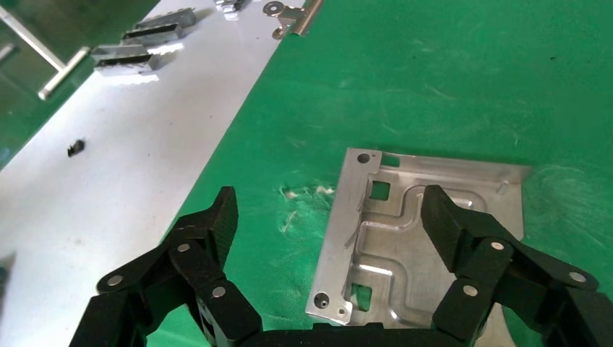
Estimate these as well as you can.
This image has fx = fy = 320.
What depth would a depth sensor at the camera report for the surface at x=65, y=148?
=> About 51.8 cm
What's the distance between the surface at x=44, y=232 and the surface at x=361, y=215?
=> About 46.7 cm
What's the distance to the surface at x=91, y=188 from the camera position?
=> About 45.5 cm
